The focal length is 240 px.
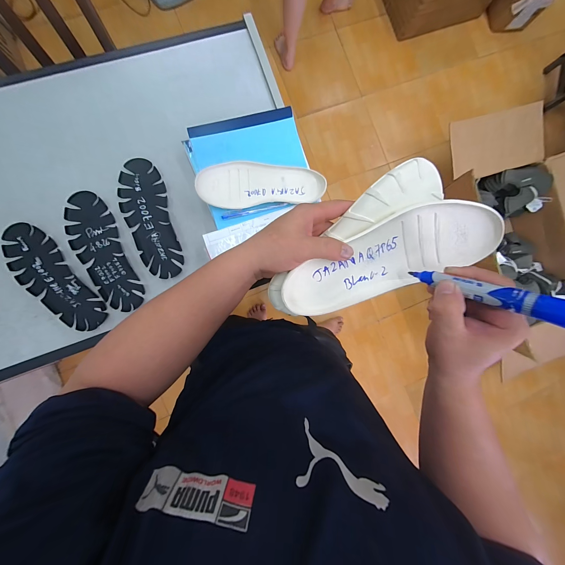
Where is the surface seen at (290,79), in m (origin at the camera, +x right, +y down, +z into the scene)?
(0.041, -1.075, 1.290)

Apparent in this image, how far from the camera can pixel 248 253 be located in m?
0.264

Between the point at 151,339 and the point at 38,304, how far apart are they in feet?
1.250

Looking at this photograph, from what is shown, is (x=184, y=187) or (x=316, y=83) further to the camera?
(x=316, y=83)

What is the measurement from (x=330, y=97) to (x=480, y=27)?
91.1 centimetres

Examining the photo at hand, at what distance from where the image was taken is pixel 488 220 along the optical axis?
0.863ft

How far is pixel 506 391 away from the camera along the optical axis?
55.63 inches

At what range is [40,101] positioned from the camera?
0.480 meters

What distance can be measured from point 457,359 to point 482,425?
0.331 ft

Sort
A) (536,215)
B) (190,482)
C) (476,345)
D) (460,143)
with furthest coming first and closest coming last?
(536,215) > (460,143) > (476,345) > (190,482)

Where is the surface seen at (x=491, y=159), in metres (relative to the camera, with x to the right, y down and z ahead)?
(0.949, -0.556, 1.103)

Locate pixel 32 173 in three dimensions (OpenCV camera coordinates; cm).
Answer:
(-50.2, -21.8, 48.9)

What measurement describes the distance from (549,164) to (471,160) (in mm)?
434

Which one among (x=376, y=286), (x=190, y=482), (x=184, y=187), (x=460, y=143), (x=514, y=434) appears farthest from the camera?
(x=514, y=434)

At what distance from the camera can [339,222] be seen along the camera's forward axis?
283 mm

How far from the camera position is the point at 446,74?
1.279 m

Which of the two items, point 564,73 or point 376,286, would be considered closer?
point 376,286

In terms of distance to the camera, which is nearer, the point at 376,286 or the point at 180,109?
the point at 376,286

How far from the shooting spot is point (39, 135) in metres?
0.489

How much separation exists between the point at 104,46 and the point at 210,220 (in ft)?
1.684

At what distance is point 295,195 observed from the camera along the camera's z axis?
483mm

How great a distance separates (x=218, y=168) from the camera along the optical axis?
0.467 meters

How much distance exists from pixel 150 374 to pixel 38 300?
38.4 centimetres
